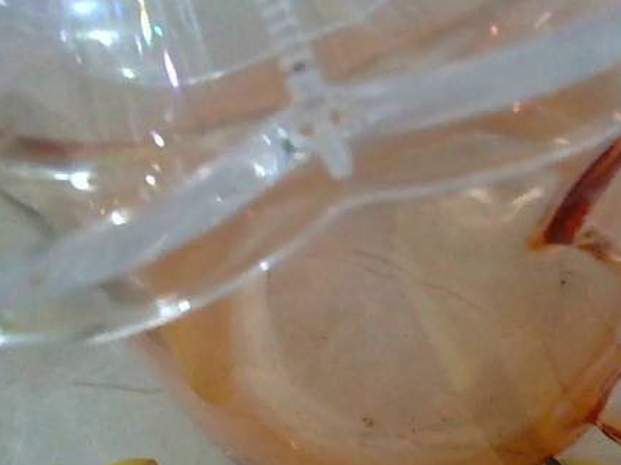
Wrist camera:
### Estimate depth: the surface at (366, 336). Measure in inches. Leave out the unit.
4.8

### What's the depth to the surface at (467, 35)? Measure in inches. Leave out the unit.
6.4

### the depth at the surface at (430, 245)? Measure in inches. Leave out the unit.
5.1

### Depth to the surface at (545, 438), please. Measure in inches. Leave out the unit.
3.9

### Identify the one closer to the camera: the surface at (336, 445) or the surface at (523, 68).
surface at (336, 445)

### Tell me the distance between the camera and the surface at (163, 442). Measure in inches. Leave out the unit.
4.9

